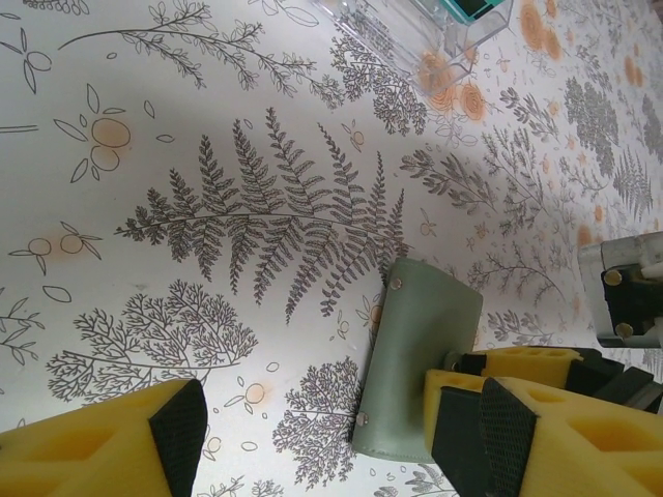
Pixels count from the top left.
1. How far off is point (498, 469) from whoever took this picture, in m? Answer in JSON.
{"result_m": 0.086}
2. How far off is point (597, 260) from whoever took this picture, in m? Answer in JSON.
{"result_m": 0.152}
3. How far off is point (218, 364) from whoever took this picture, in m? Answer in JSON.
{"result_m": 0.170}
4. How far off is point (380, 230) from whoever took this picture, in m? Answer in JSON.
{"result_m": 0.234}
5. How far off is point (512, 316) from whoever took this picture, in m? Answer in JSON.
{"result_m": 0.319}
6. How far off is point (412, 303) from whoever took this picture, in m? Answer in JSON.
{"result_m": 0.222}
